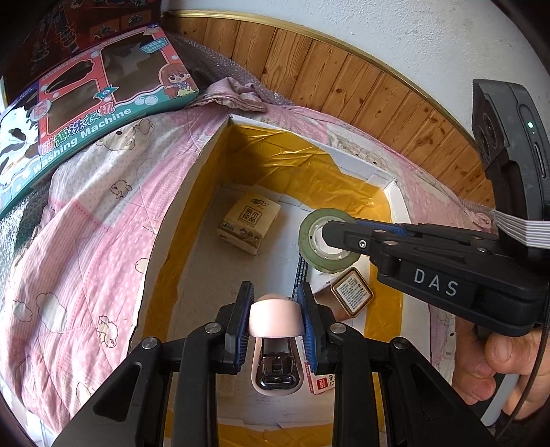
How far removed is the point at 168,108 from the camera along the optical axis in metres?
0.302

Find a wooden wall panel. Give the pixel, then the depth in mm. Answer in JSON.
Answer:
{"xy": [343, 75], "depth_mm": 399}

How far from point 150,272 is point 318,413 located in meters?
0.238

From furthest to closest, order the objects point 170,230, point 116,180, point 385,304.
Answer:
point 116,180 > point 385,304 > point 170,230

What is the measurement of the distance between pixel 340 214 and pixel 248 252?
140 mm

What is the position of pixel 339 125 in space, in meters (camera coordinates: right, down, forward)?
(0.173, -0.291, 0.499)

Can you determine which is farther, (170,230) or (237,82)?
(237,82)

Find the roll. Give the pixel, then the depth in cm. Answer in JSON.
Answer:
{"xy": [319, 248], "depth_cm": 14.9}

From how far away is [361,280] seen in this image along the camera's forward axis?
0.752ft

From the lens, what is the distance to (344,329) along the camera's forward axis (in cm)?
7.8

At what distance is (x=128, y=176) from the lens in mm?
256

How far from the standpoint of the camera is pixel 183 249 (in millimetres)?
189

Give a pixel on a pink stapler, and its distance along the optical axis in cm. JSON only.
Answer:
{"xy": [275, 319], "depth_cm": 8.3}

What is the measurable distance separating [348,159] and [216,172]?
0.521 ft

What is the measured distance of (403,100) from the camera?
399 mm

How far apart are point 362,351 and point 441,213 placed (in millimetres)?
641

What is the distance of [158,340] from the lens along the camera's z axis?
69 mm

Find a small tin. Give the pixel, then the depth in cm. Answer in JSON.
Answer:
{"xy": [352, 292], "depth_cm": 21.8}

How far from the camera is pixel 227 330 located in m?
0.078

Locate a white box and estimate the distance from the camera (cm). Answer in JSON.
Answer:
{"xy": [364, 169], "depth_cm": 24.1}

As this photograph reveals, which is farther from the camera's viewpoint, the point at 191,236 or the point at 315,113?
the point at 315,113

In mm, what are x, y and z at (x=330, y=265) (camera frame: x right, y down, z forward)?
(40, 23, 145)
